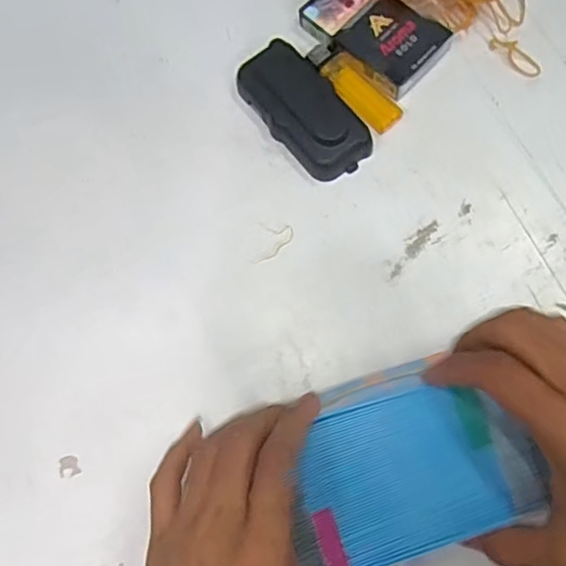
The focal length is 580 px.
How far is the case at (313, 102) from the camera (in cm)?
41.3
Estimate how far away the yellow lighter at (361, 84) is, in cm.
42.6
